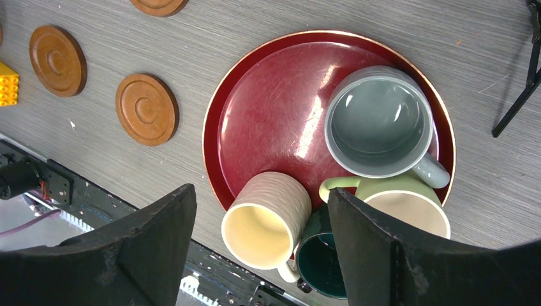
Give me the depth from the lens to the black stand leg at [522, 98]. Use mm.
Roughly 242 millimetres.
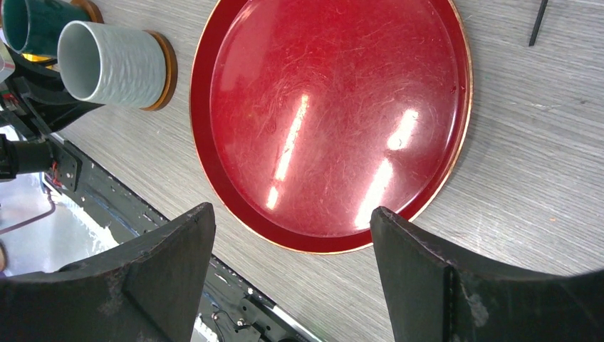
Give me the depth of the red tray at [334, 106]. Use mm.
Roughly 310 millimetres.
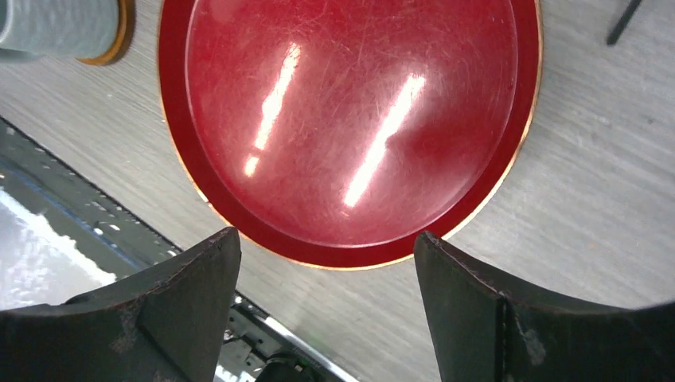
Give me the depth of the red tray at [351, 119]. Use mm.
Roughly 279 millimetres.
